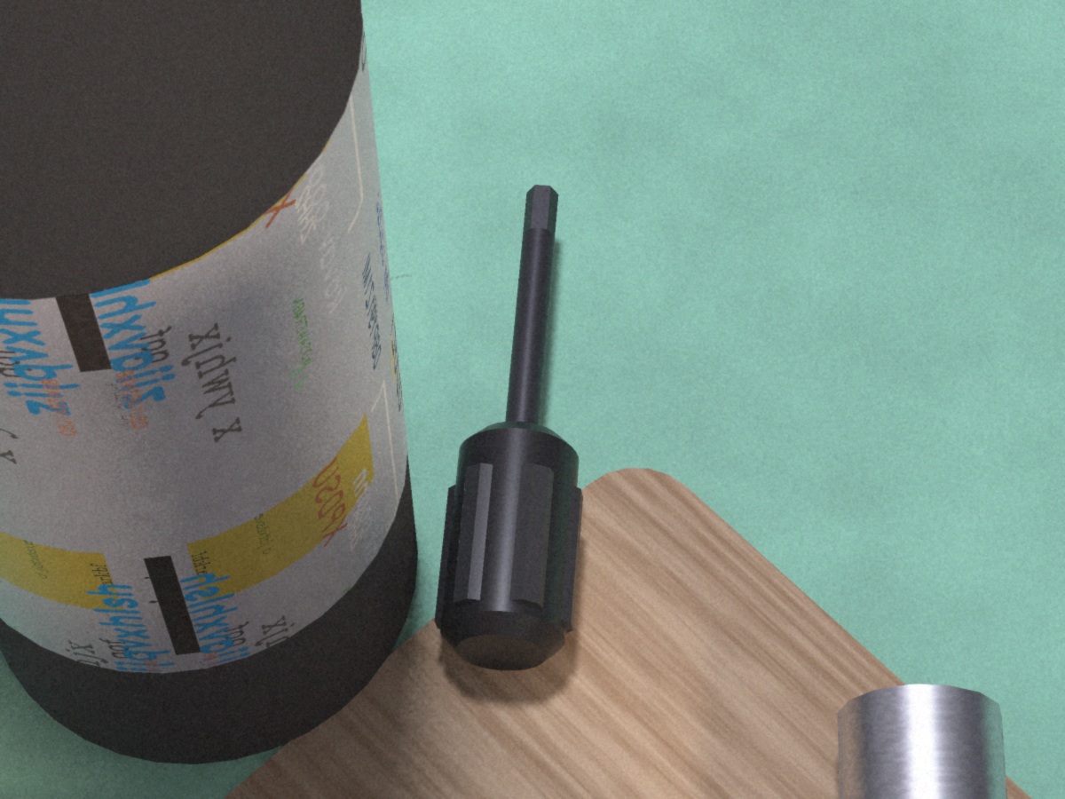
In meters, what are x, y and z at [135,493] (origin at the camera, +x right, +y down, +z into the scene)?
(-0.053, 0.012, 0.318)

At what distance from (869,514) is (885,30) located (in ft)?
0.36

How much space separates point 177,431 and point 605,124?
18.4 cm

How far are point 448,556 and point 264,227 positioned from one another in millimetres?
136

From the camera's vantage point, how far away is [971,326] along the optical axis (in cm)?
44.8

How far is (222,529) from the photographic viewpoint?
0.33 metres

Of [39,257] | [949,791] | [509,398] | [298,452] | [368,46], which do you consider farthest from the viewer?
[368,46]

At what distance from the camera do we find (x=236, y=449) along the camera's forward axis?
1.041ft

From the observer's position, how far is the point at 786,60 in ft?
1.57

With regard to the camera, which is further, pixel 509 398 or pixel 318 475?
pixel 509 398

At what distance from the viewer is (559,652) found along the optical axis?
41.5 cm

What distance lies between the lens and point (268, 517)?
13.29 inches

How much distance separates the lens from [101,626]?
1.167 feet

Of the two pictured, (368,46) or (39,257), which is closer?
(39,257)

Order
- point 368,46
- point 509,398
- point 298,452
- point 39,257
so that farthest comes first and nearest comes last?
point 368,46 > point 509,398 > point 298,452 > point 39,257

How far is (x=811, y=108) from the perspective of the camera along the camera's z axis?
1.551ft

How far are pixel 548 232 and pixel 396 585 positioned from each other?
0.08 meters

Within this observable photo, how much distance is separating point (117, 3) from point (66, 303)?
0.05 meters

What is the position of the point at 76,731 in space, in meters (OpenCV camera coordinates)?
(-0.077, 0.056, 0.406)

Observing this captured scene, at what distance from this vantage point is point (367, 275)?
32.1 cm

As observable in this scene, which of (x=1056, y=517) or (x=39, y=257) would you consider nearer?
(x=39, y=257)

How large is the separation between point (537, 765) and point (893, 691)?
0.205 feet

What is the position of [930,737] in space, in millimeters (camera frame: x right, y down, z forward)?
(63, 53, 379)
